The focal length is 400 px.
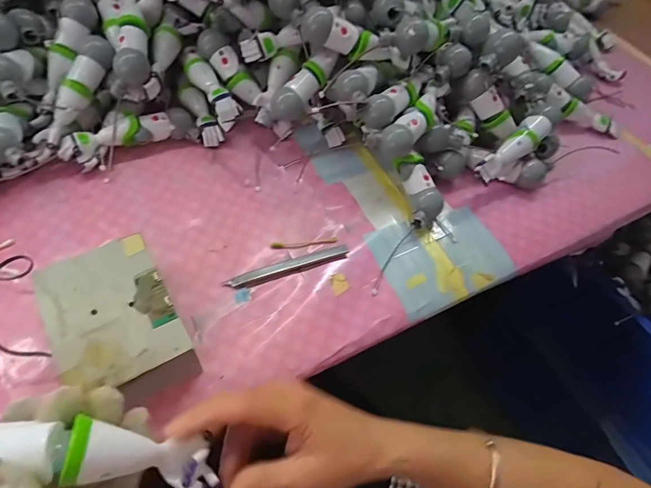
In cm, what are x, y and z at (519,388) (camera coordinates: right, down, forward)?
(46.4, 34.7, 98.3)

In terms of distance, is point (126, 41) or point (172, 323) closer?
point (172, 323)

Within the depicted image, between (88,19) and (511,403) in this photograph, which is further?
(511,403)

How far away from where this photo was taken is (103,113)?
1.508 feet

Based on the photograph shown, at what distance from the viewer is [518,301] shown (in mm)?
923

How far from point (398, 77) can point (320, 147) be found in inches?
5.19

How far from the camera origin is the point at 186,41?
1.576 ft

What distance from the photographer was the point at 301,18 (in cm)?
43.6

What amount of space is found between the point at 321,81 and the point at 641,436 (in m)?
0.866

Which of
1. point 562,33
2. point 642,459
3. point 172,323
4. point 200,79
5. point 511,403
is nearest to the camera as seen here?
point 172,323

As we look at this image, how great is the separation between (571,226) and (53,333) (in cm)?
54.3

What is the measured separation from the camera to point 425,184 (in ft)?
1.480

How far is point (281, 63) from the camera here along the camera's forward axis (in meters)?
0.478

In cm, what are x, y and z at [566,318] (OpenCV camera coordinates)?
(48.3, 14.9, 82.7)

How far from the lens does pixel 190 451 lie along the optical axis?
229mm

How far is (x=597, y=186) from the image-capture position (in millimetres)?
525

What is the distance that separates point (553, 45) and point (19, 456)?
0.780 metres

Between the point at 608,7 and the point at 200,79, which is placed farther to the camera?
the point at 608,7

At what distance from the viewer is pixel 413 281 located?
429mm

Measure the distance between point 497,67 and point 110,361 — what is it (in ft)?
1.529

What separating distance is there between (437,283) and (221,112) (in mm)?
310

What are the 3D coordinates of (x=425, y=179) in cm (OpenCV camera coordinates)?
(11.2, -7.3, 45.4)

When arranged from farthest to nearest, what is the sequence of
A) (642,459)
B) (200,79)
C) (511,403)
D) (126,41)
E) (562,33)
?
(511,403) > (642,459) > (562,33) > (200,79) > (126,41)
